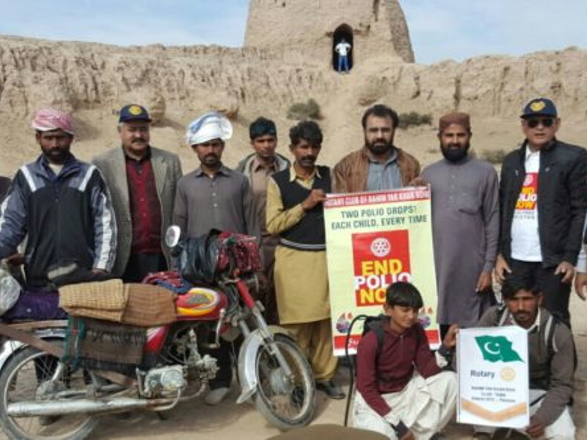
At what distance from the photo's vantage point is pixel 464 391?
11.9ft

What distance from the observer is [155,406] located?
3594 millimetres

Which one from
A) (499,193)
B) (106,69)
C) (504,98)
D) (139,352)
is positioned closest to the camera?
(139,352)

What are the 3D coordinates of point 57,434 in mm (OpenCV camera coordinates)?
(-1497, 1361, 3730)

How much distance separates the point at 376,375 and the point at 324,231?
1093 mm

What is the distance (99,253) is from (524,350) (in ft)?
8.67

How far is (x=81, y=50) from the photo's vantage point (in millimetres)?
22554

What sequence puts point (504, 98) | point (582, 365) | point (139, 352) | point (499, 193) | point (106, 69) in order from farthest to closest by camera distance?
point (504, 98)
point (106, 69)
point (582, 365)
point (499, 193)
point (139, 352)

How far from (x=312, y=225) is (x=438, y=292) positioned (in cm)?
97

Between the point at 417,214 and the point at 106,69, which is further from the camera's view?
the point at 106,69

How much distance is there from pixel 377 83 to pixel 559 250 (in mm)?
24120

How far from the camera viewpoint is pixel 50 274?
11.6ft

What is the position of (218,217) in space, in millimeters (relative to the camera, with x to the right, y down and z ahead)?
(-537, -19, 4301)

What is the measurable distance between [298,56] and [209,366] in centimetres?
2766

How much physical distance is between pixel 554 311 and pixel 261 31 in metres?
28.2

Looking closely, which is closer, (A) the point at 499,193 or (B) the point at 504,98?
(A) the point at 499,193

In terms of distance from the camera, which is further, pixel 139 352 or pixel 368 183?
pixel 368 183

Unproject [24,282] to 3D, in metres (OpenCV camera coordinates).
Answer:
(-1.83, 0.42, 3.99)

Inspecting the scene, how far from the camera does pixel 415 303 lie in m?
3.48

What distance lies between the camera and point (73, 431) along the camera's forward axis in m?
3.58

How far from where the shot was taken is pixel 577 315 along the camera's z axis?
7.65m

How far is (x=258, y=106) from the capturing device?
25.9 m

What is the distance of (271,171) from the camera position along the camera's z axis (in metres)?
4.86
